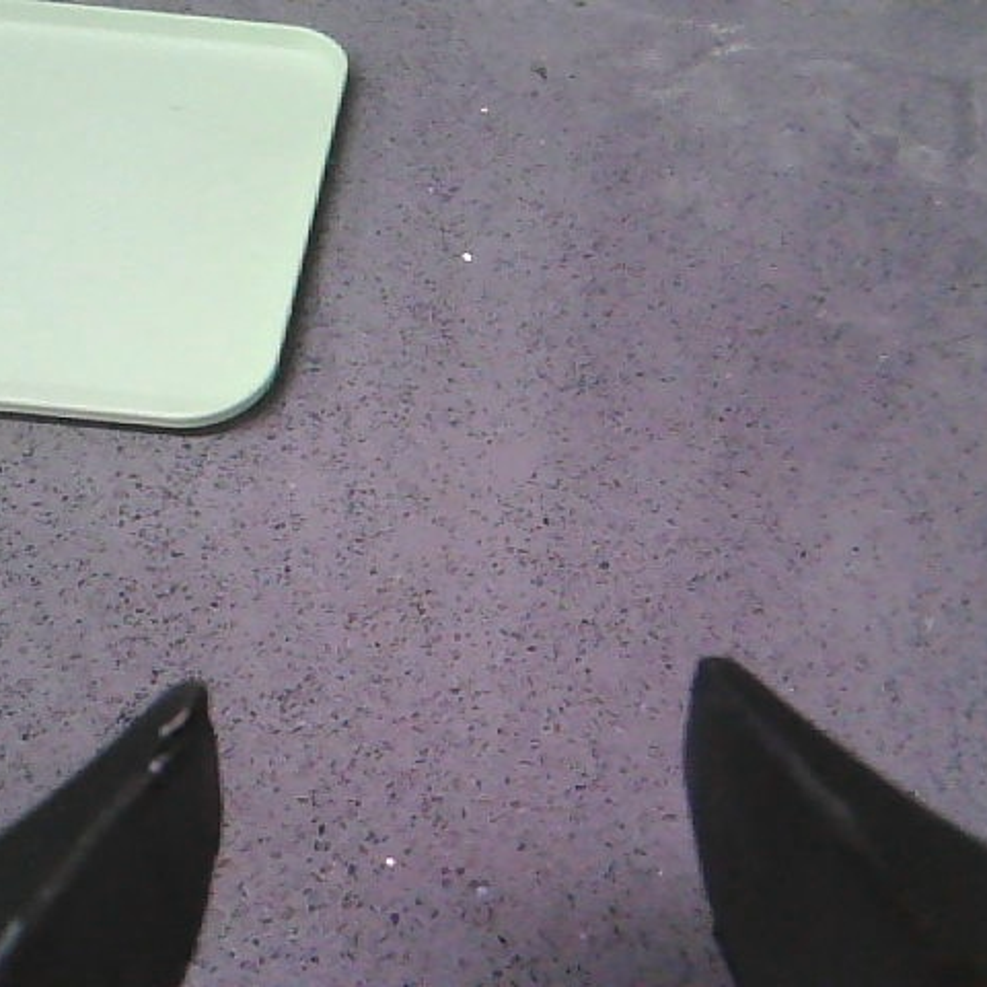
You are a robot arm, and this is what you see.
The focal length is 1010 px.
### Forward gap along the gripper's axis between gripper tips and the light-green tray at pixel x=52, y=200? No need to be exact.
15 inches

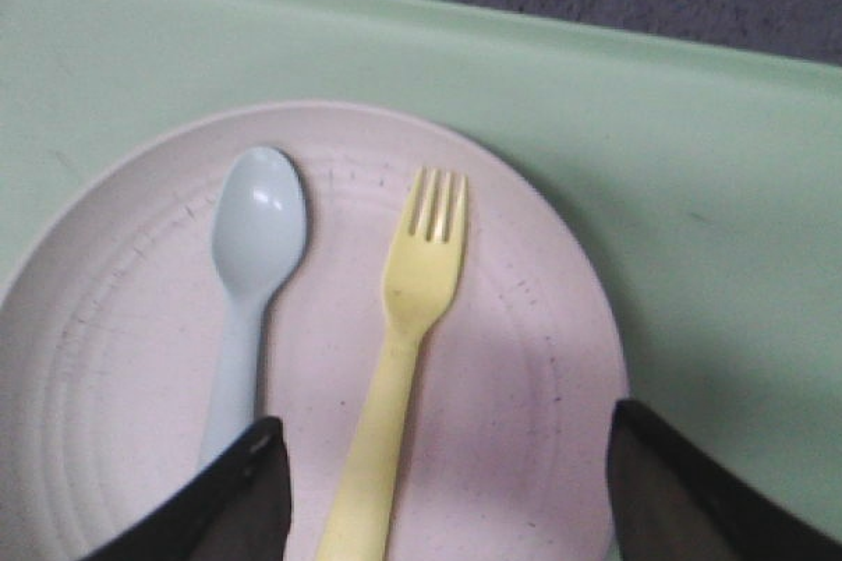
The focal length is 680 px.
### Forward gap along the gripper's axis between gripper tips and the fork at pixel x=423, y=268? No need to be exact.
5 inches

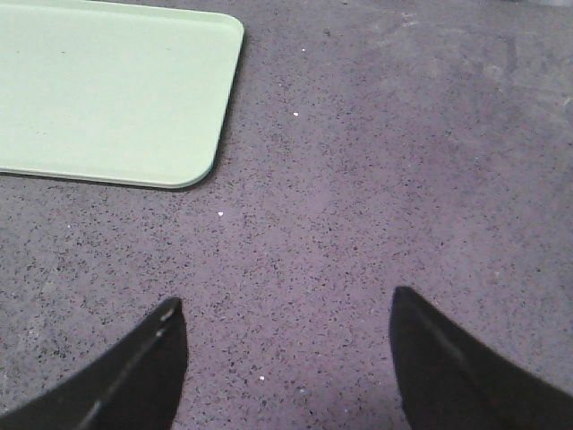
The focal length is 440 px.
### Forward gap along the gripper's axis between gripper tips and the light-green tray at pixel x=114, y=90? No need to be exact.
15 inches

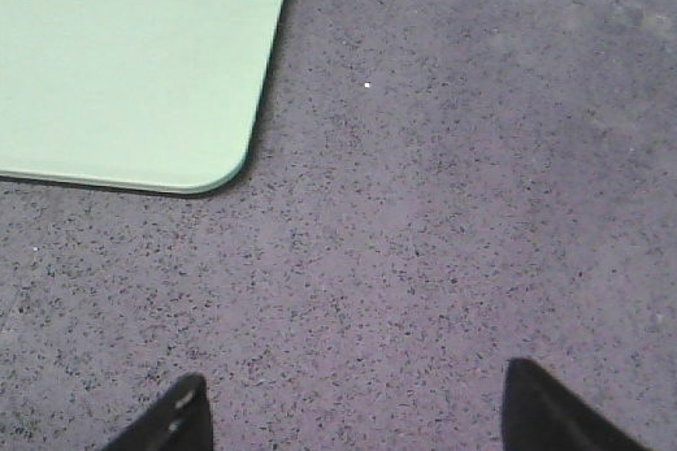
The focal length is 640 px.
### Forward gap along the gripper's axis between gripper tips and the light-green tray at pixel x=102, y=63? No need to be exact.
14 inches

